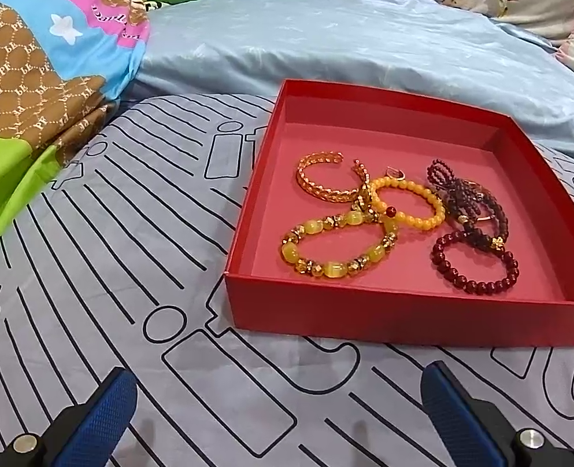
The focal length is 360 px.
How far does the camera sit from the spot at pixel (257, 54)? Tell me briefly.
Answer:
Seen from the camera, the spot at pixel (257, 54) lies at a depth of 437 mm.
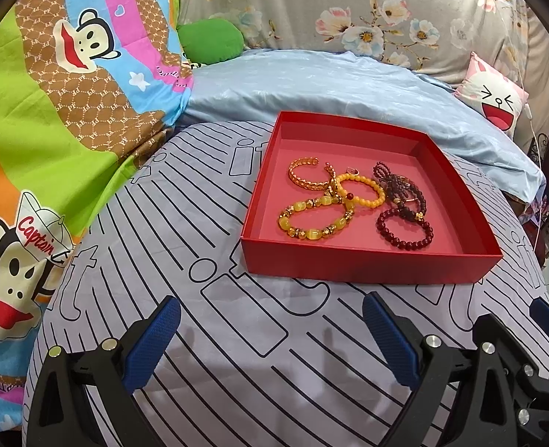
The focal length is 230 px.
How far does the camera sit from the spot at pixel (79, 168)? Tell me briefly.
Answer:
Seen from the camera, the spot at pixel (79, 168) lies at a depth of 245 mm.
